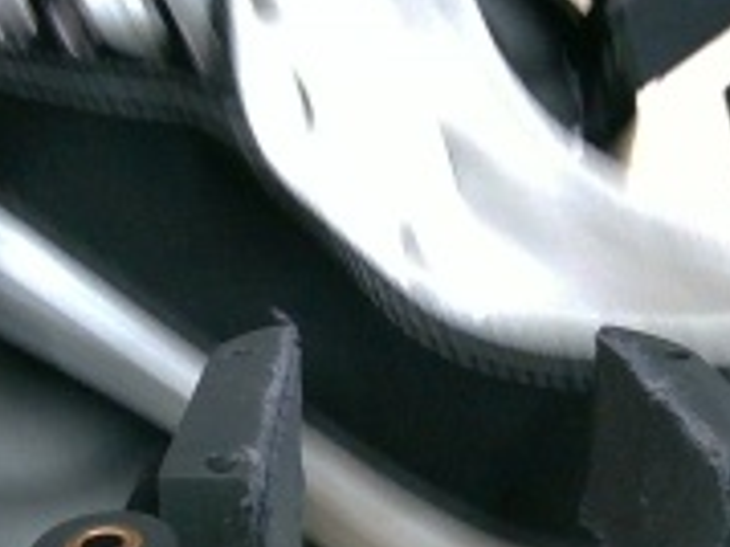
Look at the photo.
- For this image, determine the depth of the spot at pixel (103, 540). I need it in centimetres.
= 7
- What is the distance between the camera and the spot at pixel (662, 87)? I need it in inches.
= 19
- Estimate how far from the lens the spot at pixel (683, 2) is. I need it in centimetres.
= 19
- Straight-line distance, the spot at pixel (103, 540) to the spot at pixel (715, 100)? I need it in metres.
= 0.46
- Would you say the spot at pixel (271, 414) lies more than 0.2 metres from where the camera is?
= no
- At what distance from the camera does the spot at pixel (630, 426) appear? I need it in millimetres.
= 91
